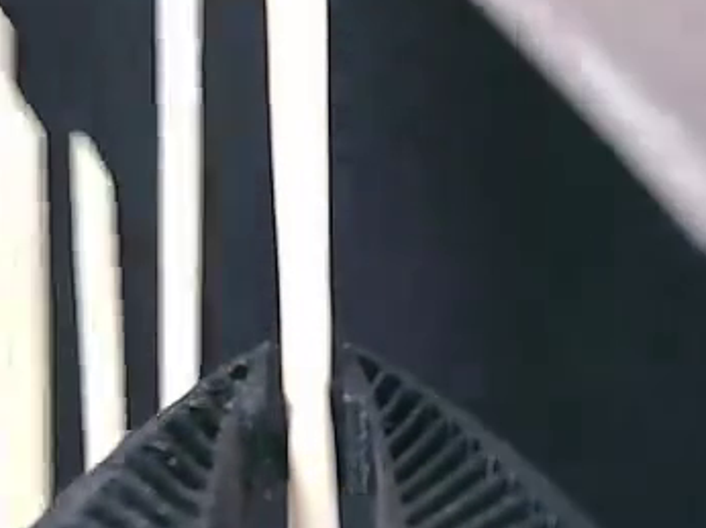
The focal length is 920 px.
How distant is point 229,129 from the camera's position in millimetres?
200

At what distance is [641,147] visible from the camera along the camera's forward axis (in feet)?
0.69

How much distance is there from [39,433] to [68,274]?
0.105 feet

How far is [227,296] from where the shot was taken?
0.635 feet

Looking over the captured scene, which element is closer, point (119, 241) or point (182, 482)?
point (182, 482)

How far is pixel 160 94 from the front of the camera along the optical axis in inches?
7.84

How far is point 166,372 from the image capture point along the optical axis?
0.19m

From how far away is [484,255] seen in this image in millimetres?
201

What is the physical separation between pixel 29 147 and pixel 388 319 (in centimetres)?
8.3

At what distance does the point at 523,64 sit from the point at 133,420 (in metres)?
0.12

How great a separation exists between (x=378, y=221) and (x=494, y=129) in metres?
0.03

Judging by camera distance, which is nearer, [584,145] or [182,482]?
[182,482]

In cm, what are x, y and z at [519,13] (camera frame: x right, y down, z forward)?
(3.8, -5.8, 21.3)

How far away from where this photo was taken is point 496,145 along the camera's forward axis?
20.6 cm

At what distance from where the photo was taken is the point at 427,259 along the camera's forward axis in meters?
0.20

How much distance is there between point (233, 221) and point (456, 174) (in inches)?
1.96

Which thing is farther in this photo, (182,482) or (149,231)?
(149,231)

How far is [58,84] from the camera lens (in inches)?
7.74

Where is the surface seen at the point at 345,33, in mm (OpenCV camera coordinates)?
(-2, -52, 207)

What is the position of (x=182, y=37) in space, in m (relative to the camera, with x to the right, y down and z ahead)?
(-0.037, -0.049, 0.202)

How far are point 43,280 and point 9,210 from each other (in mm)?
16
